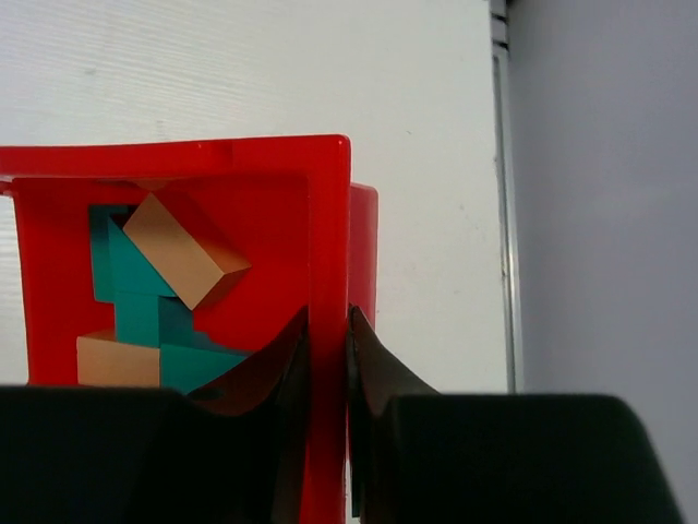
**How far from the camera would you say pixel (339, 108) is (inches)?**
13.2 in

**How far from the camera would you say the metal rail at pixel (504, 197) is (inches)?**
16.3 in

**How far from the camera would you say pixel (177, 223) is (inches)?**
7.0 in

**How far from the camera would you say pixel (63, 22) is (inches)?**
10.6 in

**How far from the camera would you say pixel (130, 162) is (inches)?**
4.8 in

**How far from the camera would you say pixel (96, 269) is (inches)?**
8.0 in

